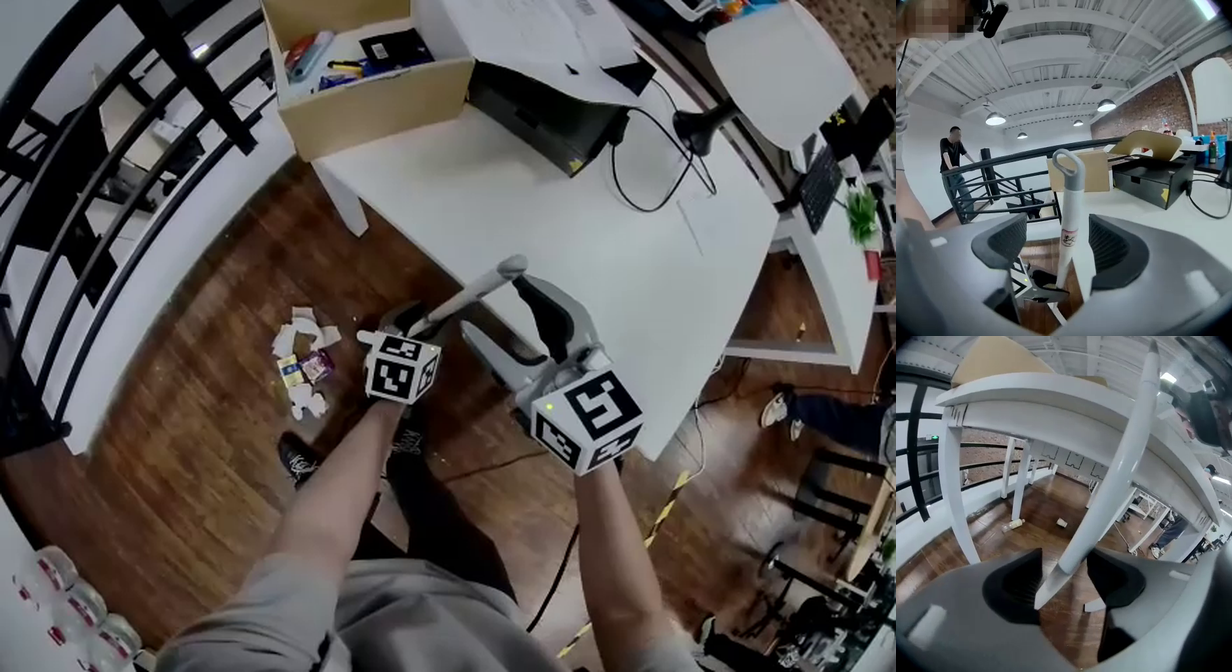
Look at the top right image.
Distance of pixel (x=991, y=202) from the lens? [cm] Just the number.
175

Distance of pixel (x=1080, y=227) from the lens? [cm] Just the number.
19

Distance of pixel (x=1010, y=115) from the lens? [cm] Just the number.
384

Distance of pixel (x=1079, y=83) from the lens? [cm] Just the number.
230

Distance of pixel (x=1056, y=233) from the lens? [cm] Just the number.
101

Distance of pixel (x=1051, y=144) from the lens? [cm] Just the number.
608

depth of pixel (x=1053, y=225)
[cm] Just the number.
107

